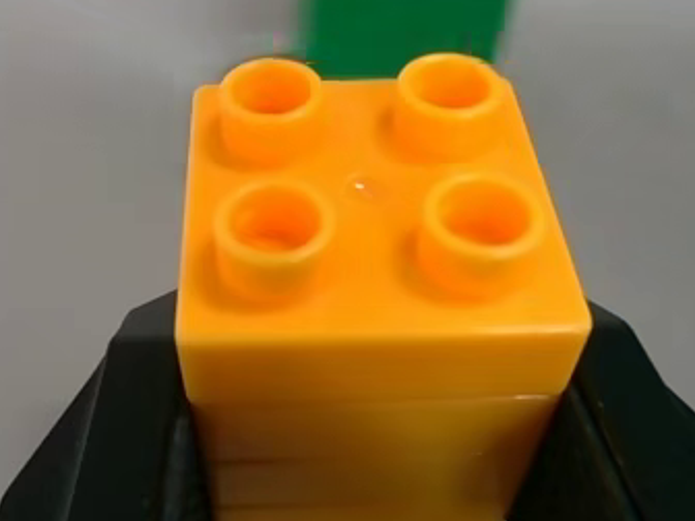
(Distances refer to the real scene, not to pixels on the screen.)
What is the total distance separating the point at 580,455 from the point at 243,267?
0.104ft

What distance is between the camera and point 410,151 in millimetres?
80

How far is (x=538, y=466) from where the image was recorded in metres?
0.077

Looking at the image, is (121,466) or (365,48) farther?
(365,48)

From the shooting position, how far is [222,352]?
6.5 cm

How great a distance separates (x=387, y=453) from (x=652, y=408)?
0.023m

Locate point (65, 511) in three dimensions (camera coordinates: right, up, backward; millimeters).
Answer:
(-21, -19, -60)

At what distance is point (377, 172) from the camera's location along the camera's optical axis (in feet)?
0.255

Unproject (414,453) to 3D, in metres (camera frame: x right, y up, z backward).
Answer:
(0.006, -0.018, -0.076)

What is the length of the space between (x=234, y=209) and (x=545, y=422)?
0.110ft

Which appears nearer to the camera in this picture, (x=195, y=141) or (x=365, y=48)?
(x=195, y=141)

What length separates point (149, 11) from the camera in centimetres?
17.9

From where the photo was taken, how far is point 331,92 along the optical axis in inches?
3.34

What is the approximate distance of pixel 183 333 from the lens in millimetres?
65

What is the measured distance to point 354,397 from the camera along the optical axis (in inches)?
2.76

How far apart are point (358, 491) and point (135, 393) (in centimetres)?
2.5

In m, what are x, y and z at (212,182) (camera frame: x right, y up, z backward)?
(-0.013, 0.007, -0.076)

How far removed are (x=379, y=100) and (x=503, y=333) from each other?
0.099ft

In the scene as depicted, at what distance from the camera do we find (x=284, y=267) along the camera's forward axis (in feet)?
0.212

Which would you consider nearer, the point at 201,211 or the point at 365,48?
the point at 201,211

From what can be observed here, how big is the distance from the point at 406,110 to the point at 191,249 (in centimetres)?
2.5
